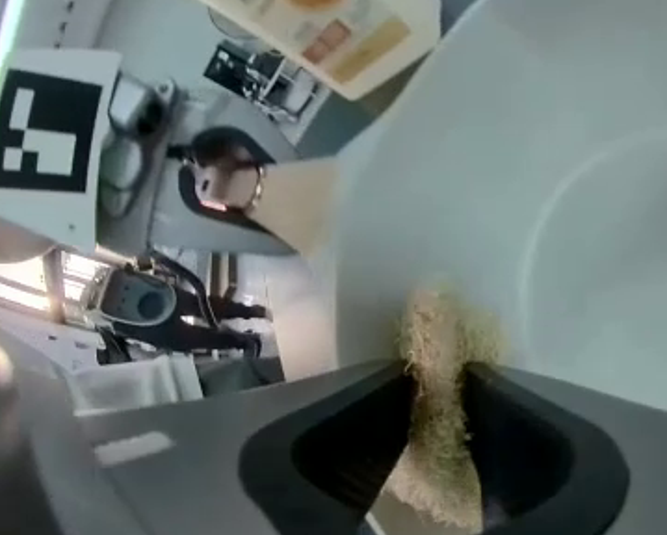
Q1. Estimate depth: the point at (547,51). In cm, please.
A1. Roughly 8.5 cm.

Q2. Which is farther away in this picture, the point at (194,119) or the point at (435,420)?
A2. Farther: the point at (194,119)

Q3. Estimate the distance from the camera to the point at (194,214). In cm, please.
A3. 17.6 cm.

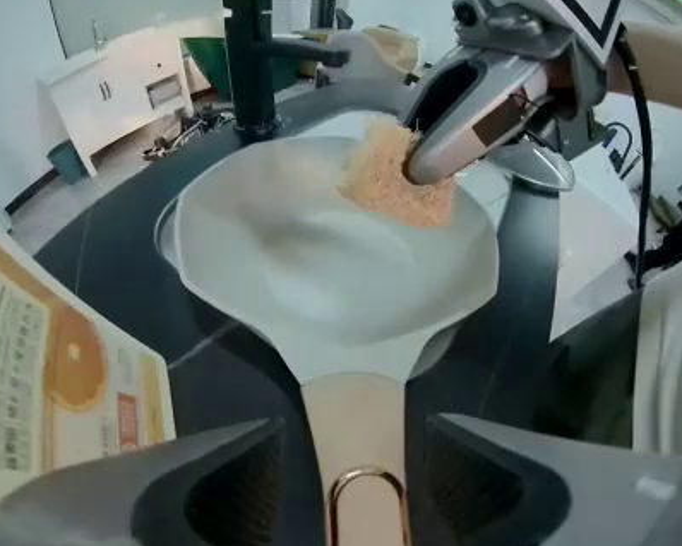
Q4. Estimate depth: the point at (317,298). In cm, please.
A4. Roughly 22.2 cm.

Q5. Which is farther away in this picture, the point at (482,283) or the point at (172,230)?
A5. Farther: the point at (172,230)

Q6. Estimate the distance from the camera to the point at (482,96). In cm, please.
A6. 12.5 cm.

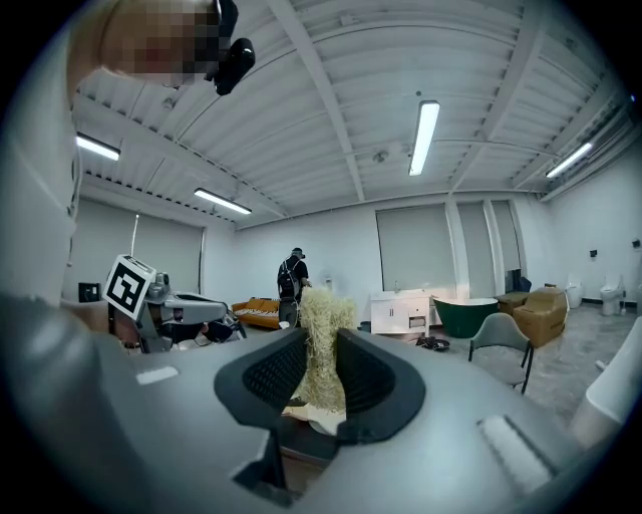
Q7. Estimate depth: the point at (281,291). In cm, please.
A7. Roughly 208.0 cm.

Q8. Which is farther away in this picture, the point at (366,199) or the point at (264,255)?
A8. Farther: the point at (264,255)

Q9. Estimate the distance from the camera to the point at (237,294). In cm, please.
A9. 396.5 cm.

